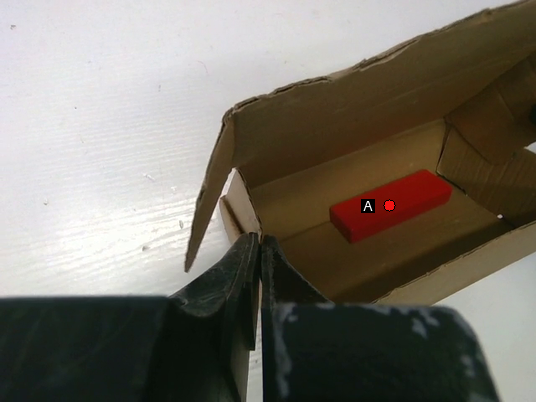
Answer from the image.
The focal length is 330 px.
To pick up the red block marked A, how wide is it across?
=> Something like 1.2 inches.
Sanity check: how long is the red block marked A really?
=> Maybe 3.4 inches.
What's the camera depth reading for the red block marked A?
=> The red block marked A sits about 9.0 inches away.
